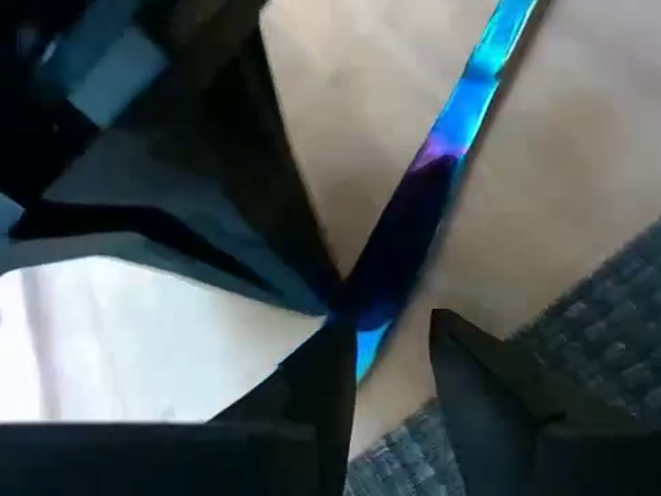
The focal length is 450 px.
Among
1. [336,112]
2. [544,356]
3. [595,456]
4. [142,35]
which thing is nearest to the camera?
[595,456]

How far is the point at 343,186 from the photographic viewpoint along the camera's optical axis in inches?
5.39

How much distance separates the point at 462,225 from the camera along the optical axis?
0.366 feet

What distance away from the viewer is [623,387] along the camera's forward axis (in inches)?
3.27

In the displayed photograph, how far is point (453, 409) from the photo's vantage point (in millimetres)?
88

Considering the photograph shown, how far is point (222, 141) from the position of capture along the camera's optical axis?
0.305ft

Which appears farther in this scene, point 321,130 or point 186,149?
point 321,130

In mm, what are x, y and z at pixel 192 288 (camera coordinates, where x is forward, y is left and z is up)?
(167, 51, -15)

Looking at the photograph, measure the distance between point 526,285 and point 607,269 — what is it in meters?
0.016

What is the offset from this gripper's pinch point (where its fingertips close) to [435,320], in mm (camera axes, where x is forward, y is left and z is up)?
(-7, -8, 4)

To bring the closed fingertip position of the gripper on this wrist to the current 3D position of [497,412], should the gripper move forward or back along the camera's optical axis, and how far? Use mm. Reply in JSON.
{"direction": "back", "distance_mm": 41}

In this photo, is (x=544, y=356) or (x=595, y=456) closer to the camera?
(x=595, y=456)

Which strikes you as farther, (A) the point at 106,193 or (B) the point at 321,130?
(B) the point at 321,130

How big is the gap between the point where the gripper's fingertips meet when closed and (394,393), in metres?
0.017

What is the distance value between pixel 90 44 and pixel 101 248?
49 mm

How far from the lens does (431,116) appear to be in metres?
0.124

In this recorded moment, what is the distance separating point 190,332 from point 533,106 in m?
0.130

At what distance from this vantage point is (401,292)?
0.383 feet

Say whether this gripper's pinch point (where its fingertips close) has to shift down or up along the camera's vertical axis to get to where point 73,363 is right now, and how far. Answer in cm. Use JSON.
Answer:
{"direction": "down", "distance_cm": 3.0}

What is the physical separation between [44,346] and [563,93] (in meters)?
0.237

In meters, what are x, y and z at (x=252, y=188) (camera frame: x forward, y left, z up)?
(0.101, 0.017, 0.013)

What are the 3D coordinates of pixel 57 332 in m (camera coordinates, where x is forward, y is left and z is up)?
(0.213, 0.127, -0.040)

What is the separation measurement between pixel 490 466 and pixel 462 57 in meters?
0.104

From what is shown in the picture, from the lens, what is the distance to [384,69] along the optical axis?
5.42 inches

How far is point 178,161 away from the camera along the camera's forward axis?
84 mm

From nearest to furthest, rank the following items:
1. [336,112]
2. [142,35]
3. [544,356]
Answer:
[142,35] < [544,356] < [336,112]

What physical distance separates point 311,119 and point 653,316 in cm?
11.2
